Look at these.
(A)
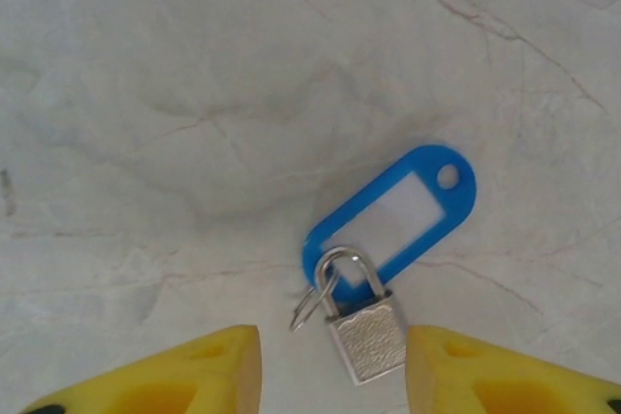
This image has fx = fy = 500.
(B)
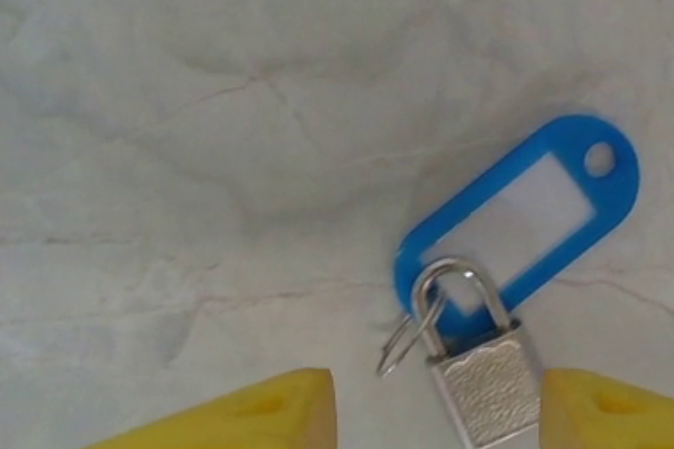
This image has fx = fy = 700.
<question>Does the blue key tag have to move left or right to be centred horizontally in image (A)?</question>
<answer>left</answer>
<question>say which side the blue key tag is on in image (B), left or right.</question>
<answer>right</answer>
